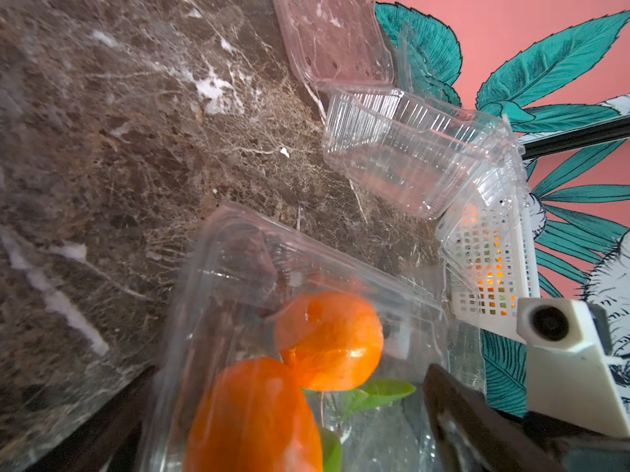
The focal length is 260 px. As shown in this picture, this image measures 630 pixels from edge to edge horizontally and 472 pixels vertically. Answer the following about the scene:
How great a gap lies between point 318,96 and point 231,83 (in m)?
0.10

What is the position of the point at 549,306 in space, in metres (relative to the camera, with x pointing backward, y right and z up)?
(-0.189, 0.152, -0.043)

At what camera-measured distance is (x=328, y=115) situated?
0.25 meters

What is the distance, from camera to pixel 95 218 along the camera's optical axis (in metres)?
0.11

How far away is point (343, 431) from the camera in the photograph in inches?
8.81

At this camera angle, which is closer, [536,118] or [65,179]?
[65,179]

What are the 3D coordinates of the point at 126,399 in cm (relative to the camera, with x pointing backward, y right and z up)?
(-7.3, -5.4, -4.4)

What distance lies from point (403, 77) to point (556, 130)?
0.49m

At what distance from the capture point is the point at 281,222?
19.1cm

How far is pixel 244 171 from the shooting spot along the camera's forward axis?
0.17m

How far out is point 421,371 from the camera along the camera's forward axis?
0.35 meters

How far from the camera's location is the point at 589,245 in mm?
625

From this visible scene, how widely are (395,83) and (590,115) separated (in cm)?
51.9

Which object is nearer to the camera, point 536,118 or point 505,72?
point 505,72

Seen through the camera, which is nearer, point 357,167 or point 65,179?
point 65,179

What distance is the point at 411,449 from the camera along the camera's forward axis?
31.6cm

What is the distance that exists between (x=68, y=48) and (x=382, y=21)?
0.44 m
